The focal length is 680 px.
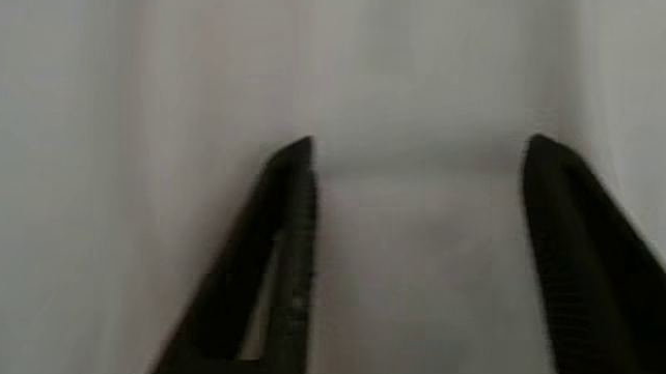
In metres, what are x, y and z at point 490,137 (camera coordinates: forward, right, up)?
(0.140, 0.033, 0.010)

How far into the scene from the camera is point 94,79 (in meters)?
0.146

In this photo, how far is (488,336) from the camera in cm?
14.2

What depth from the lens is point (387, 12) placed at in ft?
0.462

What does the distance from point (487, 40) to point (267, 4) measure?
47 mm

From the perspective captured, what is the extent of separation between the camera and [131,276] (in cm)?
14.2

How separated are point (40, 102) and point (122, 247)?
0.118 feet

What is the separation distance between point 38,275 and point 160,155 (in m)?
0.035

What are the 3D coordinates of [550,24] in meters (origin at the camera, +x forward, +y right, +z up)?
(0.139, 0.045, 0.034)

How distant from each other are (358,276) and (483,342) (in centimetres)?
3.0

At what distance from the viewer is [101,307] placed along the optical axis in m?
0.142

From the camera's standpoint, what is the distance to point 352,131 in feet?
0.460

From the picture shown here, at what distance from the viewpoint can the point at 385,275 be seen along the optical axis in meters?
0.144

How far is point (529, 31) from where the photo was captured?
14.0 cm

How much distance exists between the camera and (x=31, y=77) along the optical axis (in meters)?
0.147

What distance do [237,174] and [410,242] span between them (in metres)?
0.039

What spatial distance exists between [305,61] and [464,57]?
0.109ft

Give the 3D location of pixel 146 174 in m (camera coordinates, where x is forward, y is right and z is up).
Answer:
(0.144, -0.039, 0.003)
